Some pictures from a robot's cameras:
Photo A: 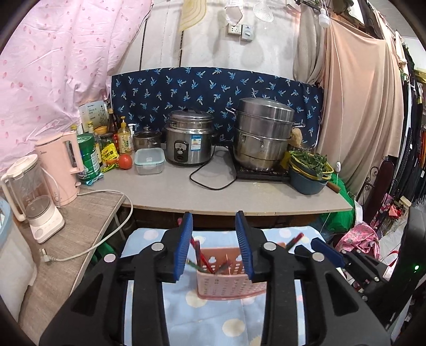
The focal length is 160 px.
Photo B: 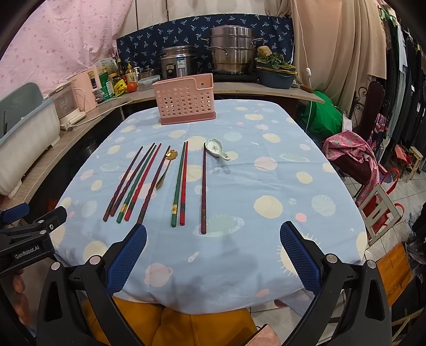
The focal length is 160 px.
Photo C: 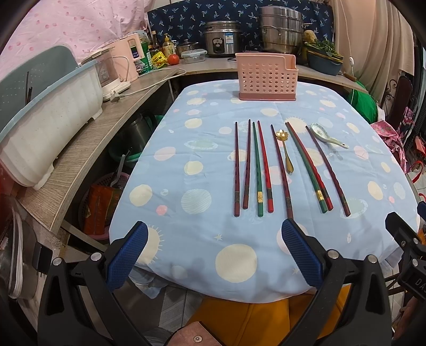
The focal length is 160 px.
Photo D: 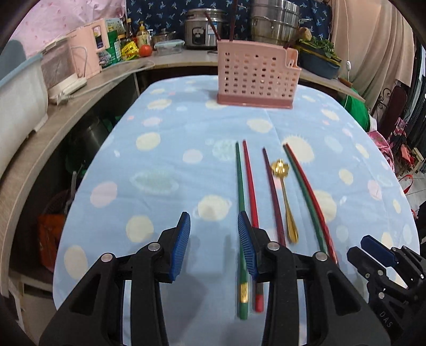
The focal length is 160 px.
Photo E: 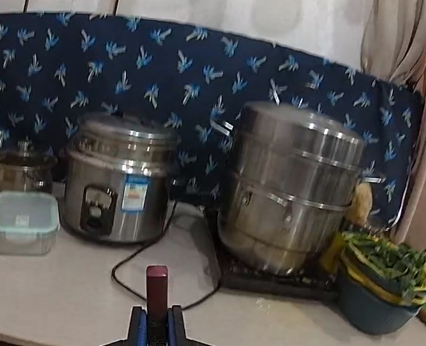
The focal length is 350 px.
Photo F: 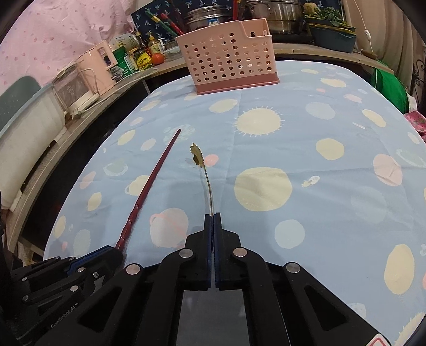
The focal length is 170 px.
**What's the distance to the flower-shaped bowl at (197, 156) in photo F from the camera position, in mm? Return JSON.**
{"answer_mm": 191}

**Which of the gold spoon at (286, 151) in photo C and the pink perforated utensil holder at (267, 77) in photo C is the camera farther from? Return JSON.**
{"answer": "pink perforated utensil holder"}

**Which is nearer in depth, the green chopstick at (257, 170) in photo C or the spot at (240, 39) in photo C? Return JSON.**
{"answer": "green chopstick at (257, 170) in photo C"}

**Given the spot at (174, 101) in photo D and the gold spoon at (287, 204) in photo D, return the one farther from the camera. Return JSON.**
{"answer": "spot at (174, 101) in photo D"}

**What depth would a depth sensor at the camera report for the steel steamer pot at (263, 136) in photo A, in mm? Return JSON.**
{"answer_mm": 661}

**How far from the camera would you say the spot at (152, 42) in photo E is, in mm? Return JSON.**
{"answer_mm": 883}

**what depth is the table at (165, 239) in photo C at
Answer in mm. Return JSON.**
{"answer_mm": 214}

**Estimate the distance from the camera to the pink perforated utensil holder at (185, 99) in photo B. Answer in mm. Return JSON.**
{"answer_mm": 462}

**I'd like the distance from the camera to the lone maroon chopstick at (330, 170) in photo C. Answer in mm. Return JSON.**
{"answer_mm": 253}

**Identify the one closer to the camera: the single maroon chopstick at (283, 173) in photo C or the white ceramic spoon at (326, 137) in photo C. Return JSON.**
{"answer": "single maroon chopstick"}

